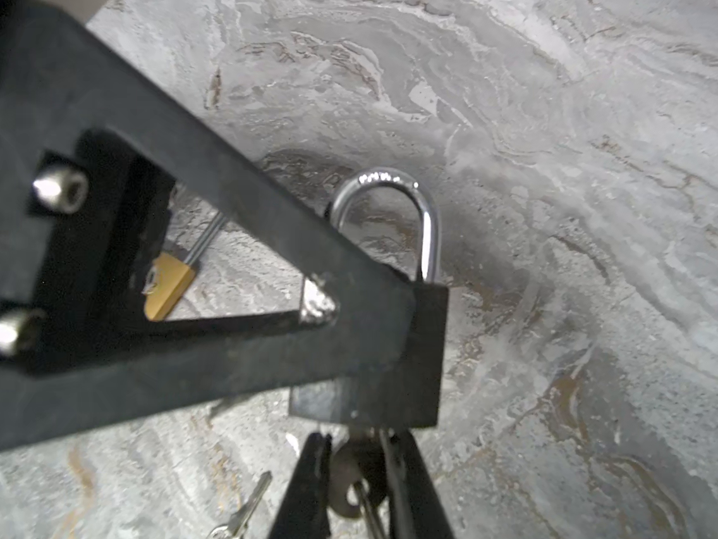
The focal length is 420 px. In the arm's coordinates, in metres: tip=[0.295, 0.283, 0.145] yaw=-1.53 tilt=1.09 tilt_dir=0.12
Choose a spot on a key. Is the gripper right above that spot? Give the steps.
Key: pixel (356, 476)
Going straight down, the gripper lands at: (396, 497)
Gap right in the image ≈ 0.003 m
Gap up in the image ≈ -0.005 m, after correcting for the viewing angle (in raw pixels, the point is above the landing spot)
Image right, in the arm's axes = (cos(yaw), sin(yaw)) = (cos(-1.53), sin(-1.53)) = (0.041, -0.999)
Image up, in the arm's axes = (-sin(yaw), cos(yaw)) = (0.999, 0.041)
Move = gap right · image right + gap up · image up = 0.003 · (0.041, -0.999) + (-0.005) · (0.999, 0.041) = (-0.005, -0.003) m
New position = tip + move = (0.295, 0.283) + (-0.005, -0.003) = (0.290, 0.280) m
Length of the move = √((-0.005)² + (-0.003)²) = 0.006 m
Lined up (within 0.02 m)? 0.006 < 0.02, so yes
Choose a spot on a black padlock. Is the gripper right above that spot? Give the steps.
Black padlock: pixel (401, 395)
Going straight down, the gripper lands at: (396, 497)
Gap right in the image ≈ 0.012 m
Gap up in the image ≈ 0.008 m
Image right, in the arm's axes = (cos(yaw), sin(yaw)) = (cos(-1.53), sin(-1.53)) = (0.041, -0.999)
Image up, in the arm's axes = (-sin(yaw), cos(yaw)) = (0.999, 0.041)
Move = gap right · image right + gap up · image up = 0.012 · (0.041, -0.999) + 0.008 · (0.999, 0.041) = (0.008, -0.012) m
New position = tip + move = (0.295, 0.283) + (0.008, -0.012) = (0.303, 0.271) m
Length of the move = √(0.008² + (-0.012)²) = 0.014 m
Lined up (within 0.02 m)? 0.014 < 0.02, so yes
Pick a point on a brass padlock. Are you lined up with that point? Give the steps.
Brass padlock: pixel (166, 286)
Going straight down, the gripper lands at: (396, 497)
Gap right in the image ≈ -0.138 m
Gap up in the image ≈ 0.108 m
Image right, in the arm's axes = (cos(yaw), sin(yaw)) = (cos(-1.53), sin(-1.53)) = (0.041, -0.999)
Image up, in the arm's axes = (-sin(yaw), cos(yaw)) = (0.999, 0.041)
Move = gap right · image right + gap up · image up = -0.138 · (0.041, -0.999) + 0.108 · (0.999, 0.041) = (0.102, 0.142) m
New position = tip + move = (0.295, 0.283) + (0.102, 0.142) = (0.397, 0.425) m
Length of the move = √(0.102² + 0.142²) = 0.175 m
Lined up (within 0.02 m)? 0.175 ≥ 0.02, so no
